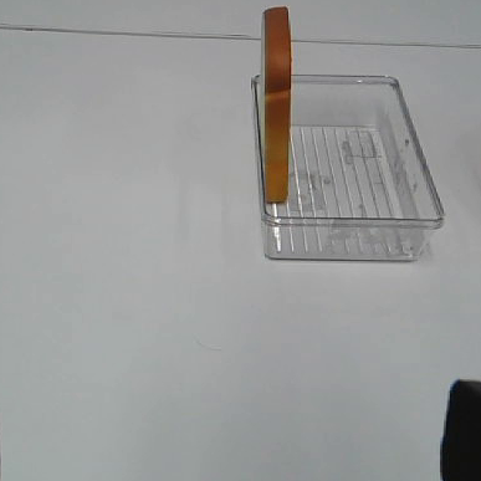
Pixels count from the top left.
the bread slice at (277, 60) sideways correction:
Right: 1.9 inches
the bread slice at (277, 60) forward distance from tips along the gripper's axis:
14.3 inches
